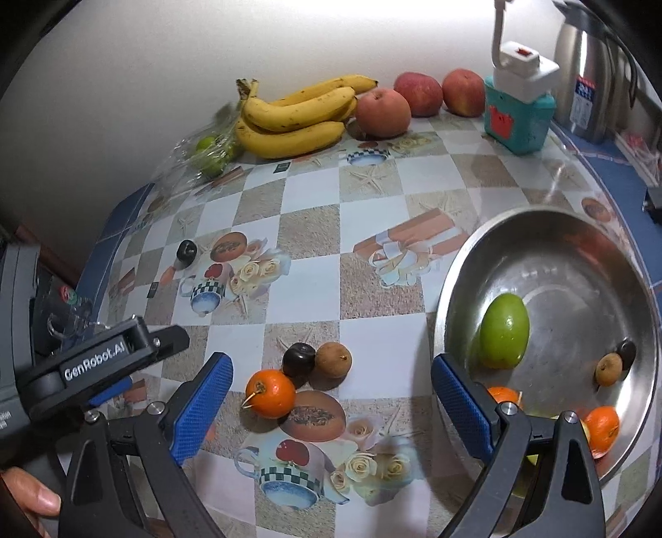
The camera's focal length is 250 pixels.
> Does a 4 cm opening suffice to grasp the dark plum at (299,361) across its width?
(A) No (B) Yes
(B) Yes
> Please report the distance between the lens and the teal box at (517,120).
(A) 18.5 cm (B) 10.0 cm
(A) 18.5 cm
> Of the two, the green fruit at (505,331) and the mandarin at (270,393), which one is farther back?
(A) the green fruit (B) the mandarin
(B) the mandarin
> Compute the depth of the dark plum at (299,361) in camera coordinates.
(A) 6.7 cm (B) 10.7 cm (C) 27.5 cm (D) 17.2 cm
(D) 17.2 cm
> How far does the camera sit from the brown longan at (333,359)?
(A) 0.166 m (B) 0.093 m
(A) 0.166 m
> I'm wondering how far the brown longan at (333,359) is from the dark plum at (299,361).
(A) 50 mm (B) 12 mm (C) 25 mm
(C) 25 mm
